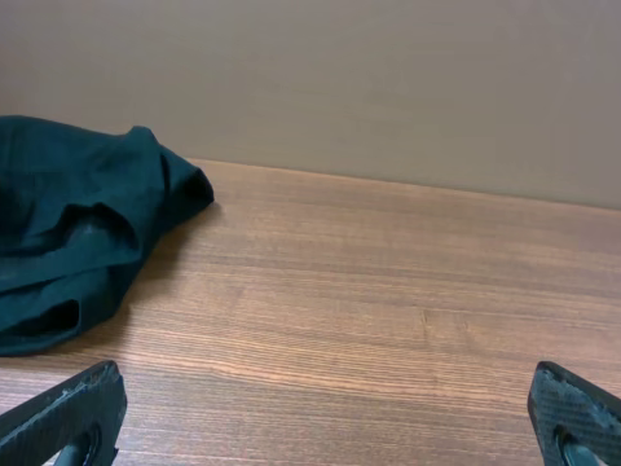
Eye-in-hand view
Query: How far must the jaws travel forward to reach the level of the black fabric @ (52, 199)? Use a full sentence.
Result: Along the tool axis, the black fabric @ (52, 199) sits beyond the tool tip by 288 millimeters.
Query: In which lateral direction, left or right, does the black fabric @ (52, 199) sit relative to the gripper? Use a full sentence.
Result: In the photo, the black fabric @ (52, 199) is found to the left of the gripper.
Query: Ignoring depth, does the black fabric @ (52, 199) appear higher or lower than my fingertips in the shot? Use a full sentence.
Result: The black fabric @ (52, 199) is higher in the shot.
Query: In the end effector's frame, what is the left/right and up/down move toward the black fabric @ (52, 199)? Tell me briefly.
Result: You'd move 258 millimeters to the left and 69 millimeters down.
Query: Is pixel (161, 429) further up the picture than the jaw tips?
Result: No.
